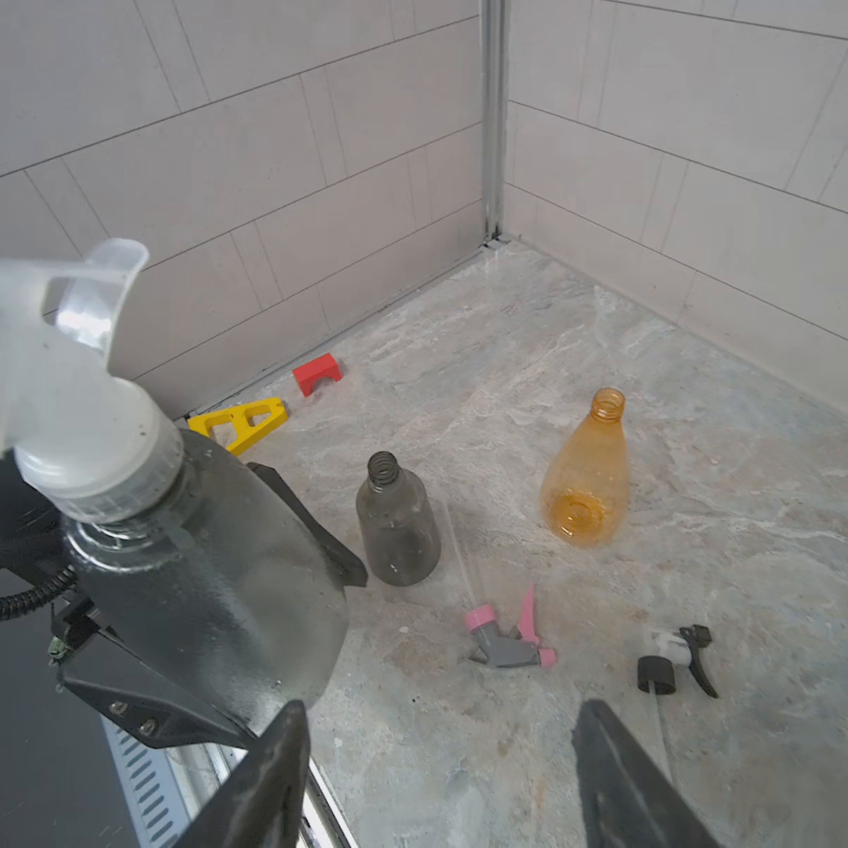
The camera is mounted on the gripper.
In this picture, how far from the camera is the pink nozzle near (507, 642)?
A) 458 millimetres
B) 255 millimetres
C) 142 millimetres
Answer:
A) 458 millimetres
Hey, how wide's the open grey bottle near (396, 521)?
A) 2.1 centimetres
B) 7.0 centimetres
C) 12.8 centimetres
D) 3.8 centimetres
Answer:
B) 7.0 centimetres
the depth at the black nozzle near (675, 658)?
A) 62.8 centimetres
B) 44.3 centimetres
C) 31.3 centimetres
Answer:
B) 44.3 centimetres
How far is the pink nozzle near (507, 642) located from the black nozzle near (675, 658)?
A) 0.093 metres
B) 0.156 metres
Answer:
B) 0.156 metres
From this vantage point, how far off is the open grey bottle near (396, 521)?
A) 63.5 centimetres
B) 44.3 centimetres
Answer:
B) 44.3 centimetres
